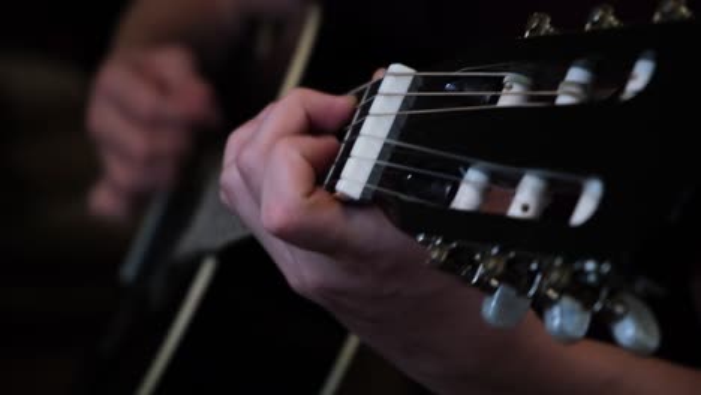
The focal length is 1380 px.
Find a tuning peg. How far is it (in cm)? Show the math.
Position in the image: (635, 325)
Endpoints: (619, 295), (649, 353)
Apparent size = sqrt((649 - 619)^2 + (353 - 295)^2) = 65 px
Actual size ≈ 2.2 cm
Distance from the camera = focal length * actual size / apparent size = 1380 * 2.2 / 65 = 46.7 cm
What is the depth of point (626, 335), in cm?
46.4
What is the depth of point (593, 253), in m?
0.45
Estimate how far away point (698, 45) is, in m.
0.45
